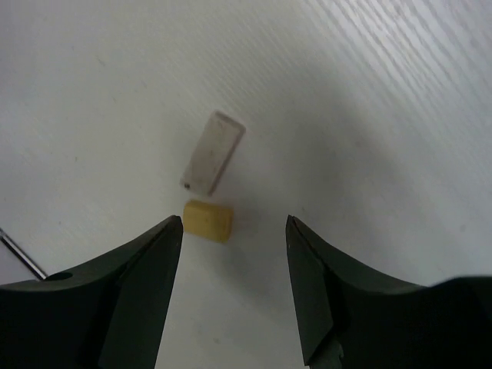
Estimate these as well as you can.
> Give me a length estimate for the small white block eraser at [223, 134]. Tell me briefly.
I make the small white block eraser at [223, 134] about 0.054 m.
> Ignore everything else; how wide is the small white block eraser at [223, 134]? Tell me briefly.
Maybe 0.022 m.
